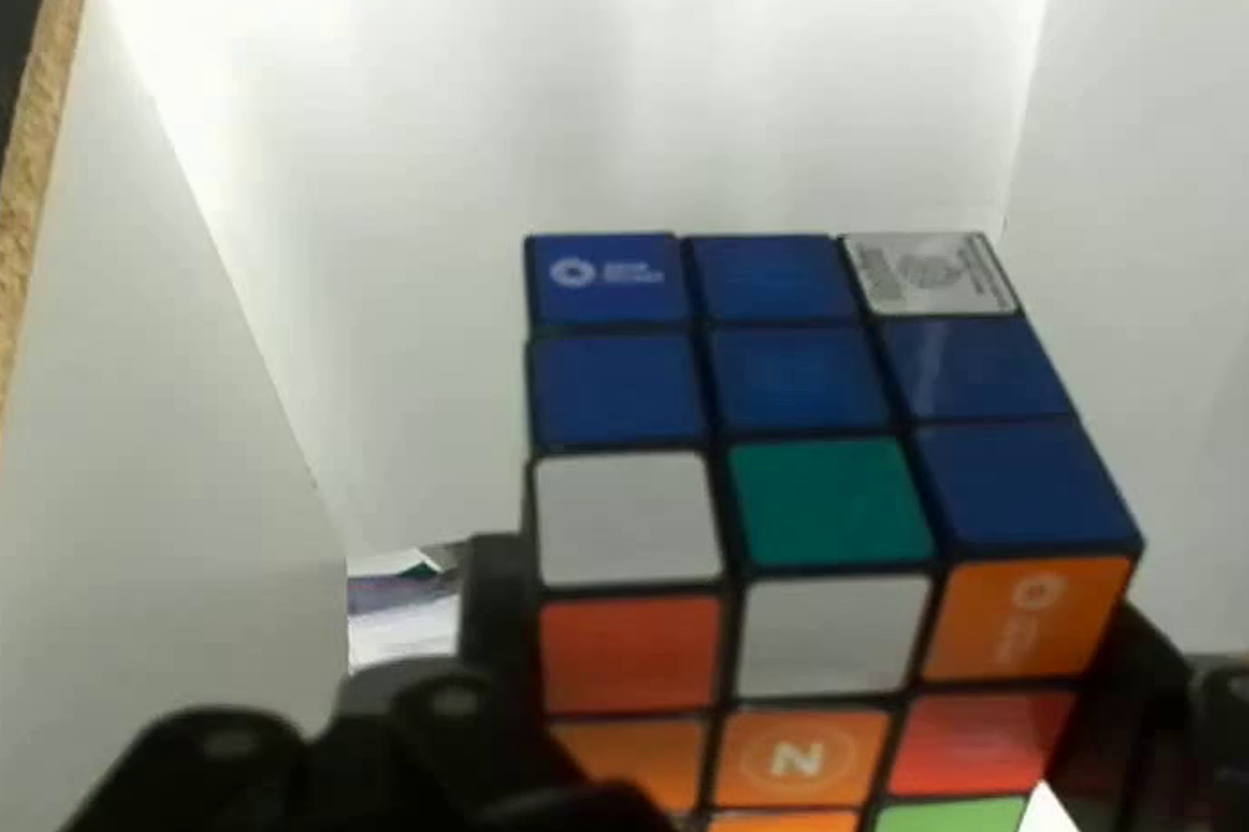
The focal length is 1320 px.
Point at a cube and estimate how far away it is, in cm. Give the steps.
Location: (1042, 537)
Endpoints: (1026, 422), (1032, 678)
Span in pixels = √((1032 − 1026)² + (678 − 422)²) = 256 px
Real span ≈ 2.8 cm
Depth = focal length × real span / span in pixels = 1320 × 2.8 / 256 = 14.4 cm
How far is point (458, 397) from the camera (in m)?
0.517
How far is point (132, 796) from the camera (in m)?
0.104
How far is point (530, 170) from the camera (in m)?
0.455
